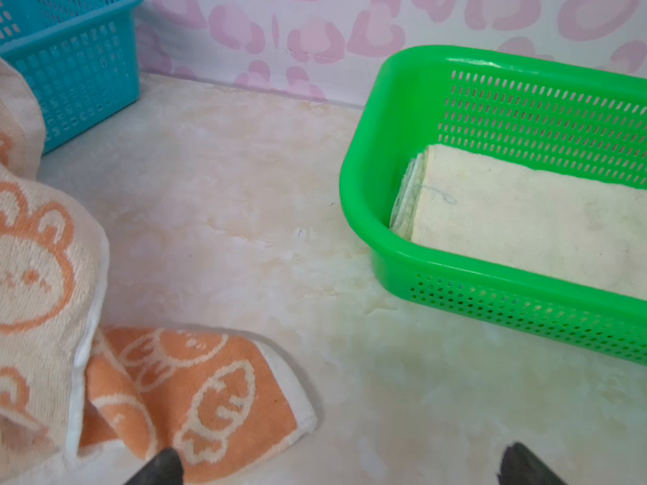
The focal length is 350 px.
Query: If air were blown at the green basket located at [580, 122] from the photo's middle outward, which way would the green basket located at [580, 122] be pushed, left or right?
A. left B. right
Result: B
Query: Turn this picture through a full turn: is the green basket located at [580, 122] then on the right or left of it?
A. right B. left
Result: A
